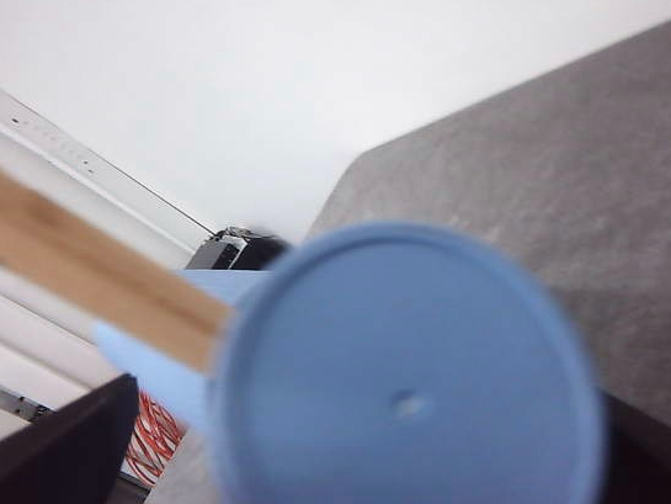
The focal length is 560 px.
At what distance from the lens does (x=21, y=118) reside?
183.5 cm

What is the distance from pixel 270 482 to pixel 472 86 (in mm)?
690

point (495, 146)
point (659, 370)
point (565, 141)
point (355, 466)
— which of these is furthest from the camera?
point (495, 146)

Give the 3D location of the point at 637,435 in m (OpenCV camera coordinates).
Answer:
(0.050, 0.031, 0.093)

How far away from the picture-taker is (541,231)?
46.8 cm

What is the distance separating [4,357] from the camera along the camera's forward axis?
194.6 centimetres

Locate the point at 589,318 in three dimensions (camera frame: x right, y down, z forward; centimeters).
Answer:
(17.0, 4.5, 37.3)

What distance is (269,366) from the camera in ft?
0.281

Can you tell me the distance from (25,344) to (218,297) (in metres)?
2.049

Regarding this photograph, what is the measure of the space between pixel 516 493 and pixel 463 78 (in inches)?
26.78

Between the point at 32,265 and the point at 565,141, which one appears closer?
the point at 32,265

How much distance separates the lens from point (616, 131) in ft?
1.529

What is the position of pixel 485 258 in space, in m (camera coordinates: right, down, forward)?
(0.024, 0.001, 0.088)

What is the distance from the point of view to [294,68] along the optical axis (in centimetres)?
88.5

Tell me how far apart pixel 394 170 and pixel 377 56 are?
0.162m

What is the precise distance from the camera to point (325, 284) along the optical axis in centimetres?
8.8

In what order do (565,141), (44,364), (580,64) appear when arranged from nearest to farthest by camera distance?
(565,141) → (580,64) → (44,364)

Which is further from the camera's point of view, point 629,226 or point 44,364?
point 44,364

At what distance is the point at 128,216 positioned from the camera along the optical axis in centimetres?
203.1

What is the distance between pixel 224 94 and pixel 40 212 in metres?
0.974

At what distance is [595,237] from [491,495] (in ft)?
1.232

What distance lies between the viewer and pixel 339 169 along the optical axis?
1080 mm
